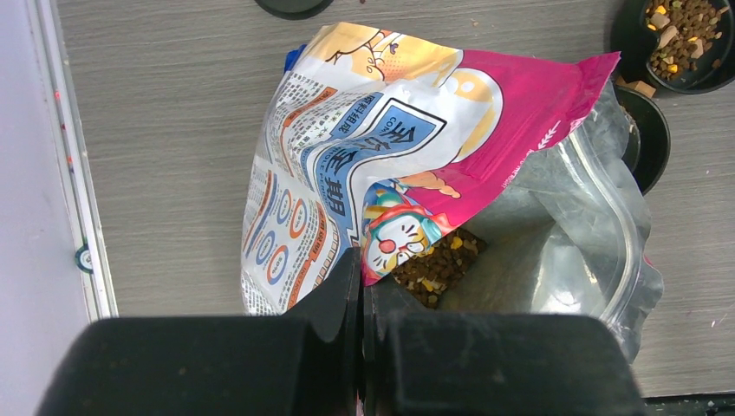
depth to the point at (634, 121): 40.5 cm
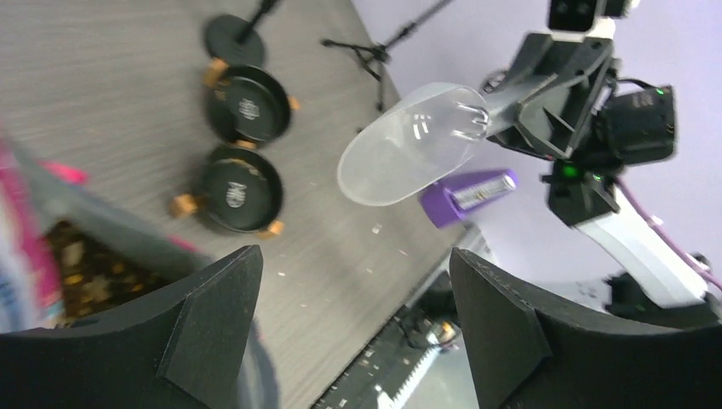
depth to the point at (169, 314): 7.9 cm
